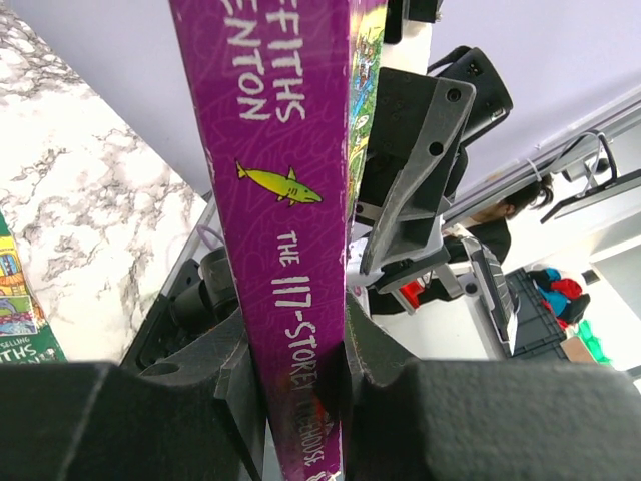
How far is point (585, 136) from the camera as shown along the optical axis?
0.619m

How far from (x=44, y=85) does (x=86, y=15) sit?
0.456 ft

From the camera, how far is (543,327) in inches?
91.64

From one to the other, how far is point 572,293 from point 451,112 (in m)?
2.722

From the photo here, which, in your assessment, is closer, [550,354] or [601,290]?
[550,354]

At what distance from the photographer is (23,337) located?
31.3 cm

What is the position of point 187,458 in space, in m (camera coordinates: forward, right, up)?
(0.058, -0.020, -0.032)

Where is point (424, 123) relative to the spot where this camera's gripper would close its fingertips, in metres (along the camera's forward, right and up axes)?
(0.071, 0.063, 0.087)

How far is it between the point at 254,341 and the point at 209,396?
3.0 cm

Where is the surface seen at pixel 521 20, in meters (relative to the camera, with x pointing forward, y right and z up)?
(0.577, 0.294, 0.334)

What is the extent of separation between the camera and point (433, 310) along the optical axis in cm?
306.8

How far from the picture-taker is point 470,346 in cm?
269.7

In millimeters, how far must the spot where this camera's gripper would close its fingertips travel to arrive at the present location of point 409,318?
3145

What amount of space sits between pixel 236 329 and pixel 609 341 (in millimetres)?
2874

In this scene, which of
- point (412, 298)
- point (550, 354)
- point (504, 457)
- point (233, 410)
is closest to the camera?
point (504, 457)

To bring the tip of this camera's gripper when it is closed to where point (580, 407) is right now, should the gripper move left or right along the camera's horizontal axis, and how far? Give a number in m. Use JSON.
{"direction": "right", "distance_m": 0.028}

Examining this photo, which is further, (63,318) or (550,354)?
(550,354)

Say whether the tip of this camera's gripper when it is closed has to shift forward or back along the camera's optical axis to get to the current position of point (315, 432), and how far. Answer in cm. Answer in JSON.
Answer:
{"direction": "back", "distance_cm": 3.4}

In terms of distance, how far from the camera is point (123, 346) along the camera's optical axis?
0.446m

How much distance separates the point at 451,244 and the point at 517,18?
35.5 centimetres

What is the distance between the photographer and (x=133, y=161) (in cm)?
61.7

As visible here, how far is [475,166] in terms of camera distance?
2.393 feet

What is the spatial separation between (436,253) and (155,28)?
1.809 ft

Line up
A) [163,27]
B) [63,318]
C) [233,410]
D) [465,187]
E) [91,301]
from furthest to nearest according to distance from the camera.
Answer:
[465,187]
[163,27]
[91,301]
[63,318]
[233,410]

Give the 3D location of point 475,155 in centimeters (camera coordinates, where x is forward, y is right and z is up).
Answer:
(71.6, 27.7, 16.4)

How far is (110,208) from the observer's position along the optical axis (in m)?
0.530
